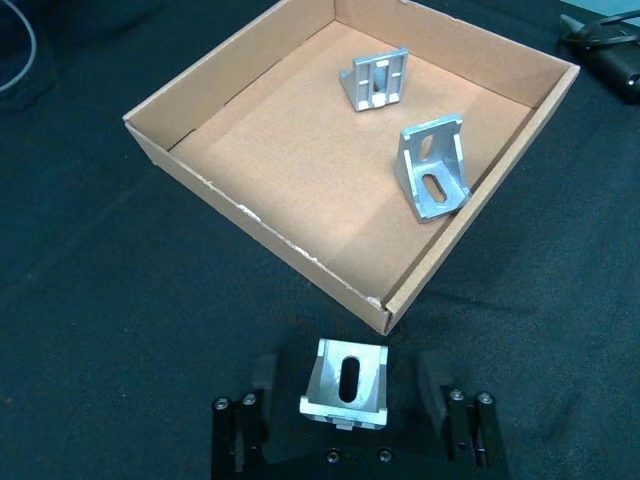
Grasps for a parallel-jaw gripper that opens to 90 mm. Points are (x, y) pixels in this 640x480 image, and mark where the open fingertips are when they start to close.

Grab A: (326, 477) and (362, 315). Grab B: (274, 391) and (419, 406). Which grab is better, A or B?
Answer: B

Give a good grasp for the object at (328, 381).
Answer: [[284, 407], [407, 387]]

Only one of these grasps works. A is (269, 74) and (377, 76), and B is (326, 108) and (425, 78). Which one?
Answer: B

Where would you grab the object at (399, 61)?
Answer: [[334, 114], [411, 69]]

